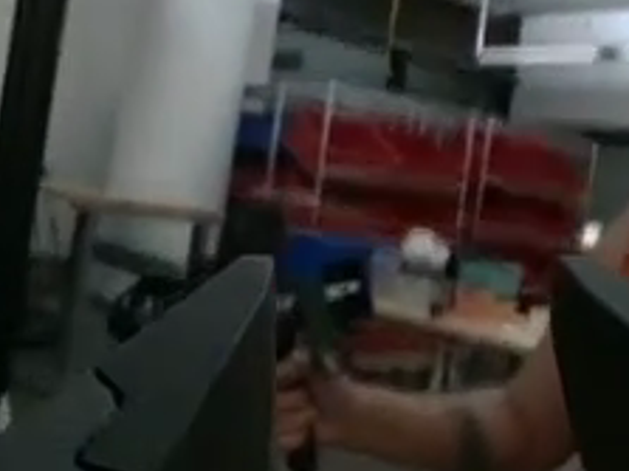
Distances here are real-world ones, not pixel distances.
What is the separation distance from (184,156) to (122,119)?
37.1 centimetres

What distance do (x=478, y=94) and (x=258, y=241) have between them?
5574 mm

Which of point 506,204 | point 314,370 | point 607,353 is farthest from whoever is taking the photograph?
point 506,204

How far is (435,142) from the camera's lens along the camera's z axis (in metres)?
5.38

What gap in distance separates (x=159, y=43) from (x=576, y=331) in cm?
470.9

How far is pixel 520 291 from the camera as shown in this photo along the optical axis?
12.563ft

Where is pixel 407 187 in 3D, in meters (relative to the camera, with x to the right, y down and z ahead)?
(0.538, -0.283, 5.268)

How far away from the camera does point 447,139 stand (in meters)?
5.43

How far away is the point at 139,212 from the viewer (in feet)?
12.64

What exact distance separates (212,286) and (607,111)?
20.220 ft

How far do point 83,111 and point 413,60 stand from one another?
2.40 m

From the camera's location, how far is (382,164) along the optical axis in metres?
5.16

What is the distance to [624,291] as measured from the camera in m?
0.09

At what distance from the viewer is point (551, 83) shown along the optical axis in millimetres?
6030

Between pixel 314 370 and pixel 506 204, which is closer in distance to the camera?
pixel 314 370

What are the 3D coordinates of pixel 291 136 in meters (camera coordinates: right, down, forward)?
(-0.124, -0.552, 5.050)

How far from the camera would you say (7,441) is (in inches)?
2.62

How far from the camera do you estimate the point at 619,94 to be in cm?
585.5

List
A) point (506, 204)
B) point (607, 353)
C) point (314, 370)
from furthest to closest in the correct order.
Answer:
point (506, 204), point (314, 370), point (607, 353)

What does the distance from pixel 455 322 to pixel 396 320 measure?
221 mm

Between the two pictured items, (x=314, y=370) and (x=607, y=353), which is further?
(x=314, y=370)

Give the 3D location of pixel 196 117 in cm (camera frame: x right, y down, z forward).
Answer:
(-61.0, -61.5, 469.4)
